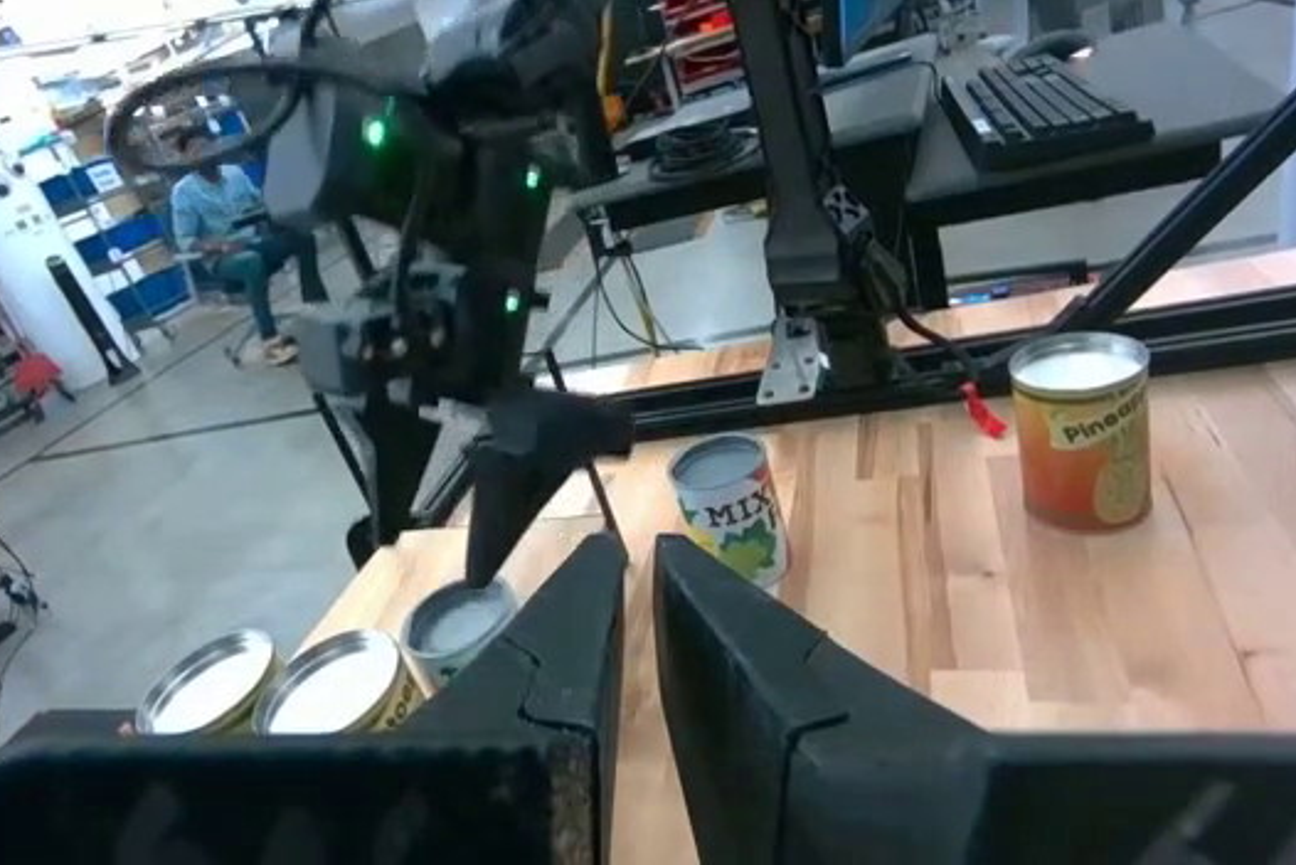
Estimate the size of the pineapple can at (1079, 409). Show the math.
Physical size ≈ 11.7 cm
Edges: (1078, 331), (1081, 528)
Size in pixels = sqrt((1081 - 1078)^2 + (528 - 331)^2) = 197 px
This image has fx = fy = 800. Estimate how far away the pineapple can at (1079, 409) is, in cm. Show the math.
Distance from the camera = focal length * physical size / size in pixels = 800 * 11.7 / 197 = 47.5 cm
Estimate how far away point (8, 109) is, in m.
5.01
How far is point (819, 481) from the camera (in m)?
0.60
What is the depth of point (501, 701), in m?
0.06
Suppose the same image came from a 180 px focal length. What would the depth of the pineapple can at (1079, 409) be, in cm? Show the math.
Distance from the camera = focal length * physical size / size in pixels = 180 * 11.7 / 197 = 10.7 cm
